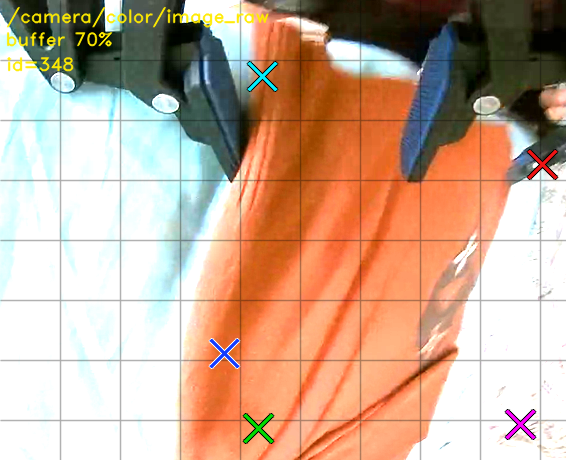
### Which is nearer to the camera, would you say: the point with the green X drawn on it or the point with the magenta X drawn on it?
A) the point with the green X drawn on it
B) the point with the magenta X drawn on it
A

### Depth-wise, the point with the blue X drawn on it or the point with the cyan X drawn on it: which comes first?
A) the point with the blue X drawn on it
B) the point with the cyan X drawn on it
B

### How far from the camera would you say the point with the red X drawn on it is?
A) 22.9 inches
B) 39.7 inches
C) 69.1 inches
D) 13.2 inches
D

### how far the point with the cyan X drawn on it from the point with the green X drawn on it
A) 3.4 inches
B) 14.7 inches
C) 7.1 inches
C

